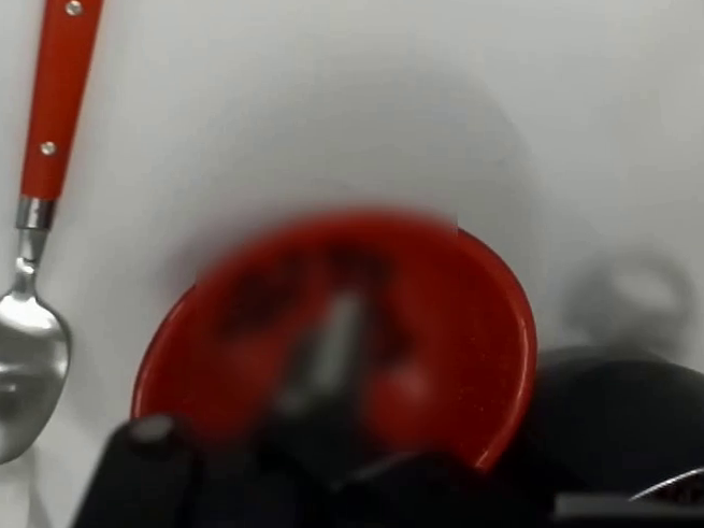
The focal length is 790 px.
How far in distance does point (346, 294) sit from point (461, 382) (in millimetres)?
76

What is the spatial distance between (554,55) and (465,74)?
0.041m

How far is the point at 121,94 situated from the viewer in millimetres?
295

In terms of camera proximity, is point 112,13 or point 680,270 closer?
point 112,13

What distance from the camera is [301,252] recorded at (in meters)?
0.326

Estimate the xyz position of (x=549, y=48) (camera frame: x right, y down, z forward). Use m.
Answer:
(0.085, -0.092, 0.328)

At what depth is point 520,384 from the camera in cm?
35.4

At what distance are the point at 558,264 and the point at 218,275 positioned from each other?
0.165 m

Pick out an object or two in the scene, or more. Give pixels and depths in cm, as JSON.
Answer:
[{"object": "red handle", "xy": [58, 85], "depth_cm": 28.3}, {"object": "red bowl", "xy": [503, 312], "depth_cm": 33.8}]

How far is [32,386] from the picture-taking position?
33.4 centimetres

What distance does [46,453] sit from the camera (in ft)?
1.149

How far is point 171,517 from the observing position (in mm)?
94

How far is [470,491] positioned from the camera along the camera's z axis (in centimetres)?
9.0

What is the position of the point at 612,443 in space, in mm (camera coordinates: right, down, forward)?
(120, 83, 357)

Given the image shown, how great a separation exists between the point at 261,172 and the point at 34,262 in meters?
0.091

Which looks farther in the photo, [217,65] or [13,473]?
[13,473]

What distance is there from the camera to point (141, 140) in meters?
0.304

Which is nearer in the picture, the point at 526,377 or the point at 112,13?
the point at 112,13
